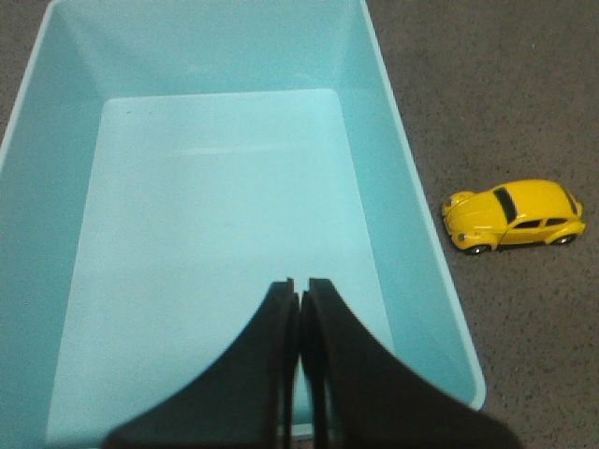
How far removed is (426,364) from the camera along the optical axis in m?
0.254

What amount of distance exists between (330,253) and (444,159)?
13.8 centimetres

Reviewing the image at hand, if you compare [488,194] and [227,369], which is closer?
[227,369]

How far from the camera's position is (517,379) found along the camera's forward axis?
300mm

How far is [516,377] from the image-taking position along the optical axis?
0.985 feet

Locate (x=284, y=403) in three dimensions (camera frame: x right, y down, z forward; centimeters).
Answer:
(-0.2, 3.2, 7.3)

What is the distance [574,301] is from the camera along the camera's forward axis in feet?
1.083

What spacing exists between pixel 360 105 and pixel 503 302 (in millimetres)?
177

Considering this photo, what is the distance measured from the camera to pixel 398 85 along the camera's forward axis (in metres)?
0.446

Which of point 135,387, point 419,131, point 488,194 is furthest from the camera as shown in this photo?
point 419,131

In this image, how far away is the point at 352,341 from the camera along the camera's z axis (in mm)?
86

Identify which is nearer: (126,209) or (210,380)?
(210,380)

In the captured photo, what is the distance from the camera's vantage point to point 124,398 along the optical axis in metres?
0.283

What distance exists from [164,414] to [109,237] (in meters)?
0.306

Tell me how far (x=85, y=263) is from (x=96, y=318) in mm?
44

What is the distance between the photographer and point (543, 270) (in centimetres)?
34.3

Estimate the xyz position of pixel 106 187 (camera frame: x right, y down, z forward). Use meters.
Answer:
(-0.155, -0.013, 0.368)

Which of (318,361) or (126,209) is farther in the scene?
(126,209)

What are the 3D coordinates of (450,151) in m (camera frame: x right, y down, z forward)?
(0.132, -0.046, 0.403)

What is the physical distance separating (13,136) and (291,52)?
0.224 metres

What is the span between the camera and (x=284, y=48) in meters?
0.393

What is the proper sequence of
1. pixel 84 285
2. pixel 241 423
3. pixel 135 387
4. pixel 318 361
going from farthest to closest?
pixel 84 285 > pixel 135 387 > pixel 318 361 > pixel 241 423
